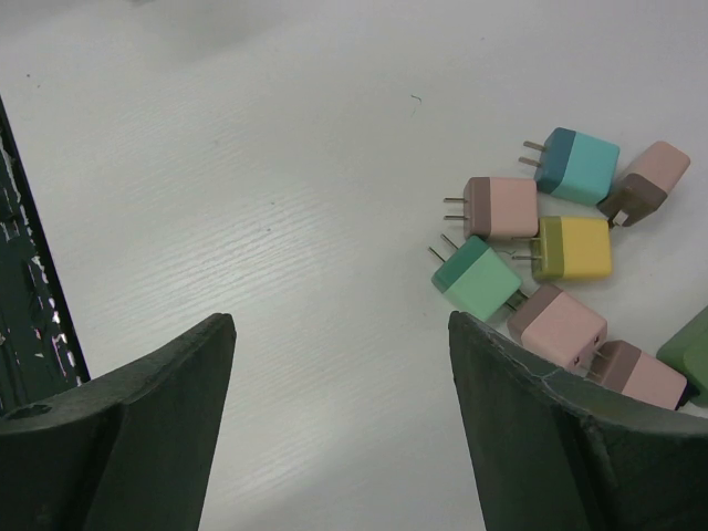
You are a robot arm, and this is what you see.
### Range to the surface at (x=349, y=457) (millimeters)? Answer in JSON.
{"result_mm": 317}

### Give me the range from the camera to the surface at (x=272, y=372). Measure in millimeters. Answer in JSON.
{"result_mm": 332}

### From the camera's viewpoint, is the surface at (x=549, y=375) closer in than the surface at (x=476, y=59)? Answer in JSON.
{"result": true}

### What distance is the surface at (x=645, y=95) from the camera at (millimeters)? Answer in JSON.
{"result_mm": 361}

### Estimate the true distance between the surface at (x=229, y=477) and the surface at (x=312, y=263). Measure in millimeters. Answer in JSON.
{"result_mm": 156}

